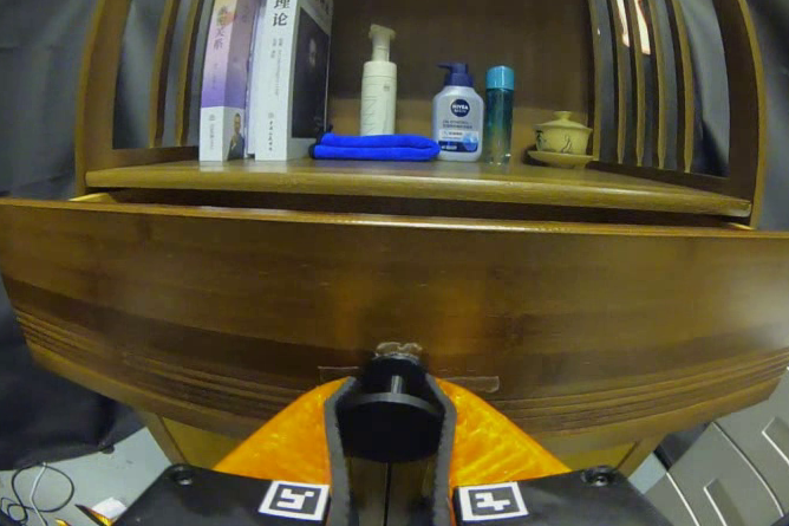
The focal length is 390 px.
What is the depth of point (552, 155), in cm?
45.1
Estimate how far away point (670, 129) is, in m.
0.329
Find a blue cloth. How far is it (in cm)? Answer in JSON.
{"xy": [383, 147], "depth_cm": 40.0}
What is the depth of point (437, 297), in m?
0.139
